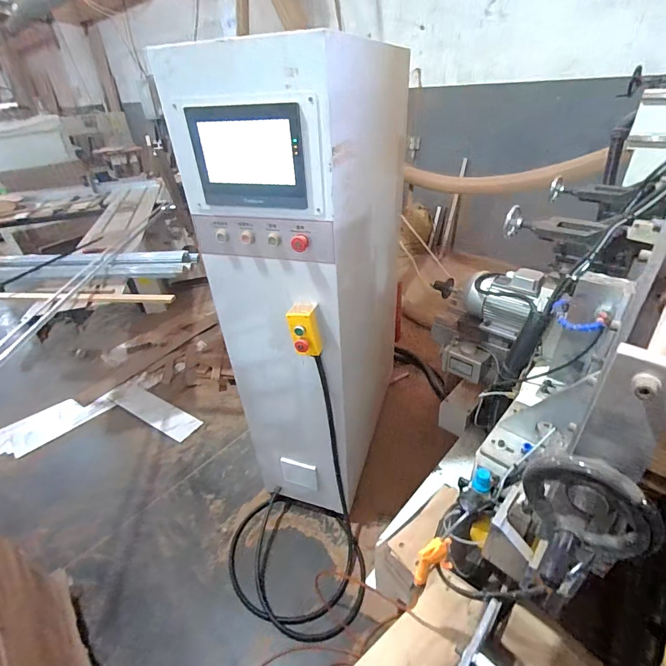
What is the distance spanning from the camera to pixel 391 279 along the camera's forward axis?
1715 mm

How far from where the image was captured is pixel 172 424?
2.029 metres

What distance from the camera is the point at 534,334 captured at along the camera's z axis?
0.987 meters

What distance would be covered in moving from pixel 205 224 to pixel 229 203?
0.092 meters

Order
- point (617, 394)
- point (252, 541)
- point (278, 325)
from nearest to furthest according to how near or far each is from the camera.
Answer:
point (617, 394)
point (278, 325)
point (252, 541)

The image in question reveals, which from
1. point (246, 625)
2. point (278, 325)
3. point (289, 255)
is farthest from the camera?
point (246, 625)

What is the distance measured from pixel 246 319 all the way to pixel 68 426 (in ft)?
5.455

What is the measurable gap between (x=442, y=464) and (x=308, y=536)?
628mm

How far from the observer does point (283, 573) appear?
4.614ft

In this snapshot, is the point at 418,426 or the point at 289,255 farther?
the point at 418,426

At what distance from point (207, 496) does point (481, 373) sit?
1.256 meters

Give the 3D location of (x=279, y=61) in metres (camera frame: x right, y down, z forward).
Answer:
(-0.102, -0.519, 0.704)

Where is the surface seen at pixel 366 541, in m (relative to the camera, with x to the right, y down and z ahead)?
(0.137, 0.843, 1.493)

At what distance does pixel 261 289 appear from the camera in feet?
3.430

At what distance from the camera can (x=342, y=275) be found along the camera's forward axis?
3.241ft

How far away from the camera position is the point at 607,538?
1.023 feet

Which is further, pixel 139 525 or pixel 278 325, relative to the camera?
pixel 139 525

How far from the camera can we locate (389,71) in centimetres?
111.8

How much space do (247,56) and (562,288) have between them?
88.2 cm

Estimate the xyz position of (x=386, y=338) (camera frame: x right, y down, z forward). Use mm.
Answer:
(286, 31, 1980)

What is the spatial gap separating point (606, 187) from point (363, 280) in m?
0.882

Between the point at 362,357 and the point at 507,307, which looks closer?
the point at 507,307

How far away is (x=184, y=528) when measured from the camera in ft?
5.316
